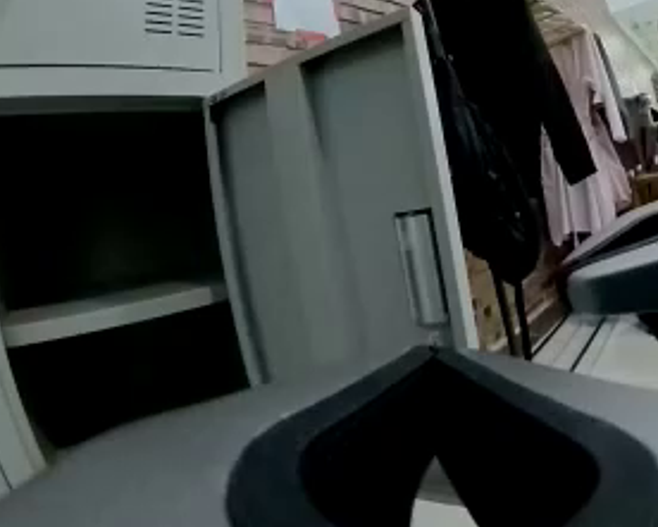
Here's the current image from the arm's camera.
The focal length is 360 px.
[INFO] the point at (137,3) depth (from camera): 32.7 cm
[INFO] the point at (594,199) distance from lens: 109.8 cm
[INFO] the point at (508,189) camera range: 74.4 cm
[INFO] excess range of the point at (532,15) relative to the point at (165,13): 41.3 cm
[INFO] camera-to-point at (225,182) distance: 39.6 cm
